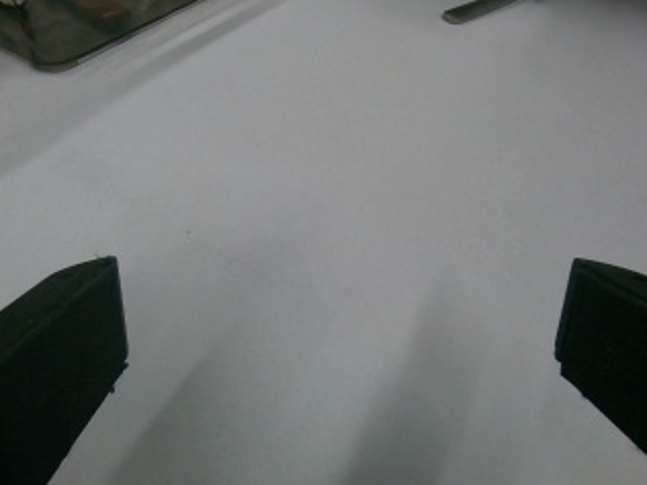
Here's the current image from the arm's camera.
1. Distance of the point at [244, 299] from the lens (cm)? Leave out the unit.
13.1
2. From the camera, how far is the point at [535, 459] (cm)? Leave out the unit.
11.8
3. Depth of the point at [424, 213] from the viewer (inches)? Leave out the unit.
6.6
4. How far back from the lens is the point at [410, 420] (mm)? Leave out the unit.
118
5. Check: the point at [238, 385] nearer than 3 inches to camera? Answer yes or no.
No.
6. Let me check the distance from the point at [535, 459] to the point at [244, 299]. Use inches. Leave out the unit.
3.5
